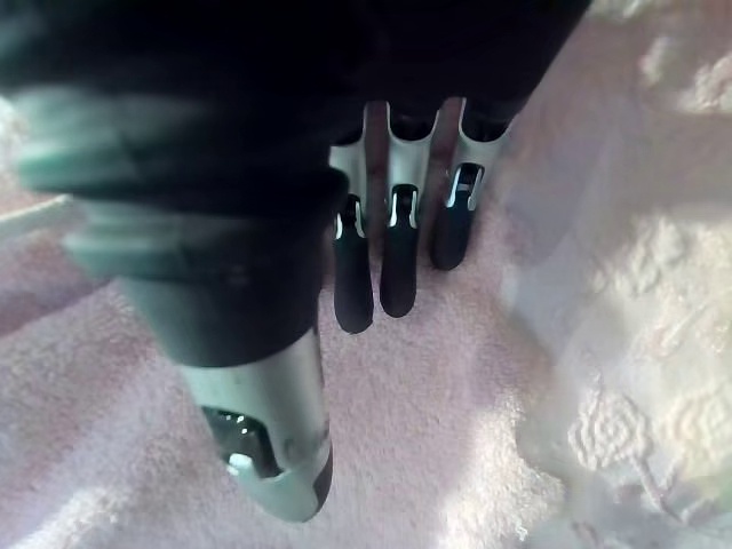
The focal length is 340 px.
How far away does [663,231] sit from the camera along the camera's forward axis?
13.1cm

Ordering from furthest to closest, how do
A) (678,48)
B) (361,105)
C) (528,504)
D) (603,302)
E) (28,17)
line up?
(528,504), (603,302), (678,48), (361,105), (28,17)

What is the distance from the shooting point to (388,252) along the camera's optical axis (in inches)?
5.44

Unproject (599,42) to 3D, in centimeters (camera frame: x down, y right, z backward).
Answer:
(-8.3, 8.3, -11.5)

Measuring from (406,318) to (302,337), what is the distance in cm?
9.9

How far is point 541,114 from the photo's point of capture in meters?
0.128

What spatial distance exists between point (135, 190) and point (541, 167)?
0.141 m

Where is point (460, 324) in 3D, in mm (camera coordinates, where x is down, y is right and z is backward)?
(17, 48, -158)

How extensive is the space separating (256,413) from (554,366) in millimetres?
152

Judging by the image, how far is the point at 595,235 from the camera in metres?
0.136

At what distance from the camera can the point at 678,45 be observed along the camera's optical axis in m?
0.111

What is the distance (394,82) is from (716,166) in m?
0.140

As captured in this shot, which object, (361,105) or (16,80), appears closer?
(16,80)

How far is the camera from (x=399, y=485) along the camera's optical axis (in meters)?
0.161

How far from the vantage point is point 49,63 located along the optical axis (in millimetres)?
37

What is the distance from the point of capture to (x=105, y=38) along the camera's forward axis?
3.6cm

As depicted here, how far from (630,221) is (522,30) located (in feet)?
0.363

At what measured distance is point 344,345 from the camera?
0.153 metres

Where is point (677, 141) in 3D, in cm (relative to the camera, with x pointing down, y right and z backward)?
(-5.2, 11.4, -12.0)

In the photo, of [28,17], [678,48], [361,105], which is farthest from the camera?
[678,48]

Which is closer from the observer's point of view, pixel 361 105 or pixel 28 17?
pixel 28 17

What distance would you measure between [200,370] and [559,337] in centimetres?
15.2

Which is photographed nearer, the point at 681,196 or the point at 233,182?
the point at 233,182
